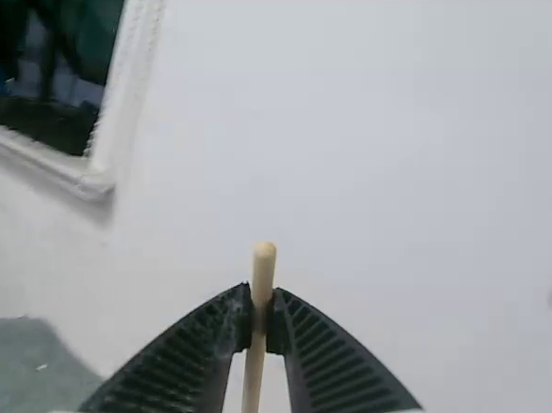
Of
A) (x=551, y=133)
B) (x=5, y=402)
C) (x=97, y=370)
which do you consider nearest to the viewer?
(x=551, y=133)

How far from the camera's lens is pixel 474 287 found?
365 mm

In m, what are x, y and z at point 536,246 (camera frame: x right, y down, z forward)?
(0.211, 0.032, 0.337)

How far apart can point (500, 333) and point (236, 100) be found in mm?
344

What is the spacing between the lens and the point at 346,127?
0.407 m

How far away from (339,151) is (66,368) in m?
0.466

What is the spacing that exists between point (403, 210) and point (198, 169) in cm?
24.0

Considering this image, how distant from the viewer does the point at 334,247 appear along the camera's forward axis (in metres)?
0.424

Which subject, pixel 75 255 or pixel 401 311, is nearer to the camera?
pixel 401 311

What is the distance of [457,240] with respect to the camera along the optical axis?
36.9 centimetres

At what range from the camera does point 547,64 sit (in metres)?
0.323

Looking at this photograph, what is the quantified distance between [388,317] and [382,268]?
4.7 cm

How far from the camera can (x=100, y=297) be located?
594 mm

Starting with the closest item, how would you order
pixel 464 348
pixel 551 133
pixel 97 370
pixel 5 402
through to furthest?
1. pixel 551 133
2. pixel 464 348
3. pixel 5 402
4. pixel 97 370

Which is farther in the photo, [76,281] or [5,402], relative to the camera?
[76,281]

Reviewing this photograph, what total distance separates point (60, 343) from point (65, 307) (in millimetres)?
50

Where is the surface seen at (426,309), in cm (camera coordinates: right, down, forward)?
(13.9, 9.6, 38.6)

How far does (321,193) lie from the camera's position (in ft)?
1.398

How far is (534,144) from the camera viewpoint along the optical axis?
1.089ft

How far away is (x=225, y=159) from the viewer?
0.478 m

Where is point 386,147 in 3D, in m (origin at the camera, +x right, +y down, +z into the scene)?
(0.103, -0.055, 0.389)

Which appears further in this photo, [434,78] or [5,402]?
[5,402]

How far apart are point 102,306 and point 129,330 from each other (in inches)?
2.27
